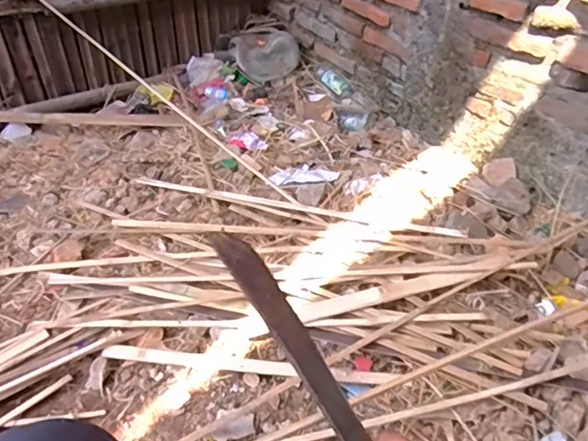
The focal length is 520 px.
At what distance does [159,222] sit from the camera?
1.261 m

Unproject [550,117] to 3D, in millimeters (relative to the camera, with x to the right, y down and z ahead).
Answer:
(624, -251, 1252)

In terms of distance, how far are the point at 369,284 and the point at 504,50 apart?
707 mm

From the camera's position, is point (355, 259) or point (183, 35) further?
point (183, 35)

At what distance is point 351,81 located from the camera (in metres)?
1.688

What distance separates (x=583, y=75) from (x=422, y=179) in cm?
43.7

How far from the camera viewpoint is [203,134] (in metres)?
1.526

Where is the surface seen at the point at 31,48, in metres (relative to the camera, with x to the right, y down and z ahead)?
(-0.752, -0.494, 1.502)

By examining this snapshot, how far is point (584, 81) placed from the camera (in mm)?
1202

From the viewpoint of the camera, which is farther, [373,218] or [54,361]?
[373,218]

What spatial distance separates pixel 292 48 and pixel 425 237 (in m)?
0.933

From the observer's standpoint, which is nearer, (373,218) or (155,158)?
(373,218)

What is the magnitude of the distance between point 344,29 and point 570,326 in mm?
1110

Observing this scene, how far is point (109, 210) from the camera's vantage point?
129.4 cm

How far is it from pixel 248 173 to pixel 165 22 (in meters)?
0.653

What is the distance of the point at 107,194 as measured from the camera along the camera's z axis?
1321 millimetres

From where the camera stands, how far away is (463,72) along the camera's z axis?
4.481 ft

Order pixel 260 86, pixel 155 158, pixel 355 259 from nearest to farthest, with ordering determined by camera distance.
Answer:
1. pixel 355 259
2. pixel 155 158
3. pixel 260 86

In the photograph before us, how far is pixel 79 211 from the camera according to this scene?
4.222 ft

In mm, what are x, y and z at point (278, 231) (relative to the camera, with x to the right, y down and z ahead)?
(-35, 25, 1196)

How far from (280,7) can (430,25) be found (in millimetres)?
696

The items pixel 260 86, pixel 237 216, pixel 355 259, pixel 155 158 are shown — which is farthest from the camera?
pixel 260 86

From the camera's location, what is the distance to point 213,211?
4.212 ft
